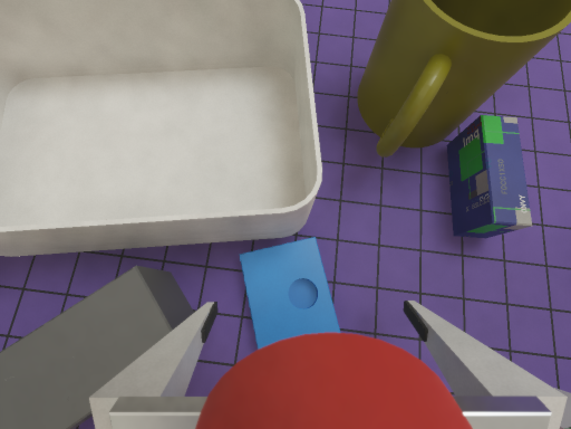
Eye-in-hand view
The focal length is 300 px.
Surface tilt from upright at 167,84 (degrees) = 90 degrees
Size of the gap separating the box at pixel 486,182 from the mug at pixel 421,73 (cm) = 0.4 cm
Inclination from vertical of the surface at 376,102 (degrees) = 0 degrees
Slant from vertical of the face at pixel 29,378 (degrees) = 90 degrees
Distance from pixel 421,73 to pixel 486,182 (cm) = 6.7 cm
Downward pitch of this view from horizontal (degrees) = 75 degrees
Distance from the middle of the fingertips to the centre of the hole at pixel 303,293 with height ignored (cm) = 0.6 cm
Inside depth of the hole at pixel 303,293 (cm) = 0.6 cm
